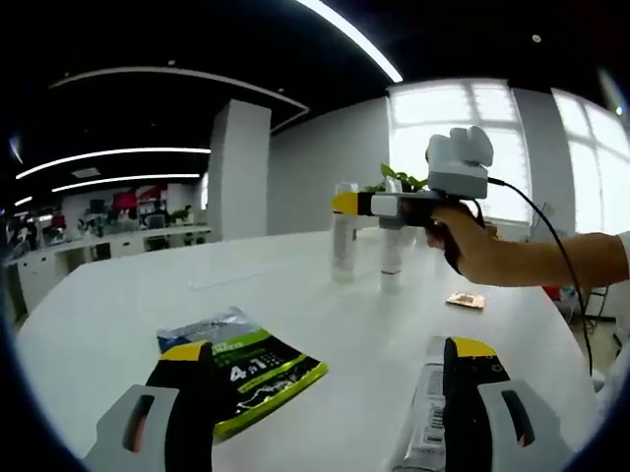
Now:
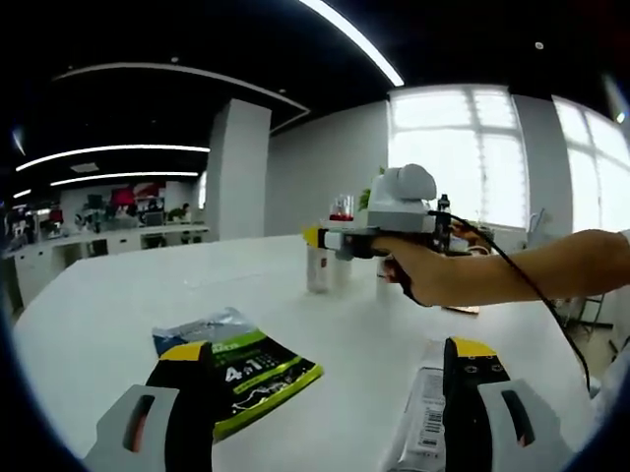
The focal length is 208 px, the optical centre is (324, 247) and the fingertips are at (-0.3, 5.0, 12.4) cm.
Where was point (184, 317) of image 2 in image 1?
[188, 318]
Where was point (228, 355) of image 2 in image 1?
[233, 354]
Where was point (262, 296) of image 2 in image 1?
[267, 295]
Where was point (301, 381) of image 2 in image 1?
[306, 379]
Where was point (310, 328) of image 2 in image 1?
[315, 326]
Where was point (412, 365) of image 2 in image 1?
[418, 361]
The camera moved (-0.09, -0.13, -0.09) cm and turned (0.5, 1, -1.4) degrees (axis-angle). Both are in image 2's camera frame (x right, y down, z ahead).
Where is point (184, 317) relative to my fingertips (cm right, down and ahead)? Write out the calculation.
Match in image 1: (188, 318)
Lens distortion: too large to triangulate
Estimated depth ≈ 20.9 cm
Right of the camera ≈ -17.7 cm
Down from the camera ≈ 8.8 cm
Offset = (right, down, depth) - fingertips = (-17.7, 8.8, 20.9) - (-0.3, 5.0, 12.4) = (-17.4, 3.8, 8.5) cm
Between the fingers? no
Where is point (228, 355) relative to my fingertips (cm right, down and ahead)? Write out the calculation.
Match in image 1: (233, 354)
Lens distortion: too large to triangulate
Estimated depth ≈ 15.6 cm
Right of the camera ≈ -8.7 cm
Down from the camera ≈ 9.8 cm
Offset = (right, down, depth) - fingertips = (-8.7, 9.8, 15.6) - (-0.3, 5.0, 12.4) = (-8.4, 4.8, 3.2) cm
Between the fingers? no
